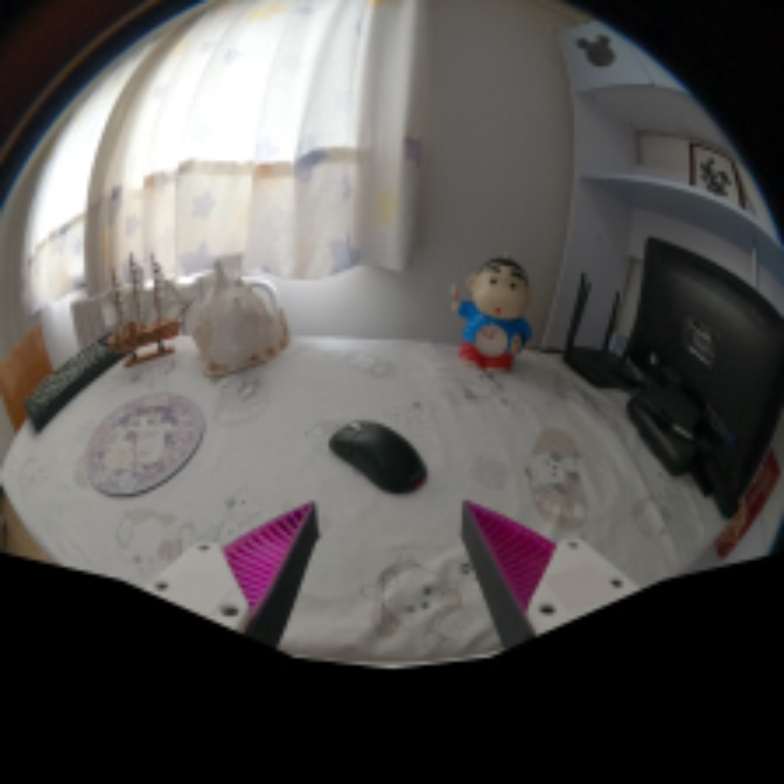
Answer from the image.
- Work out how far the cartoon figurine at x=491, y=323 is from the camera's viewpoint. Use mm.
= 543
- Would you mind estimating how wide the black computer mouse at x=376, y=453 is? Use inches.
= 2.4
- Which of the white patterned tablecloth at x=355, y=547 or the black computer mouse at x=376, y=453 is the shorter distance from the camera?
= white patterned tablecloth
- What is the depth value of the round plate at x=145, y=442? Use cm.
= 31.4
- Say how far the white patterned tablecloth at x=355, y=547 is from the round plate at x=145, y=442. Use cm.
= 32.1
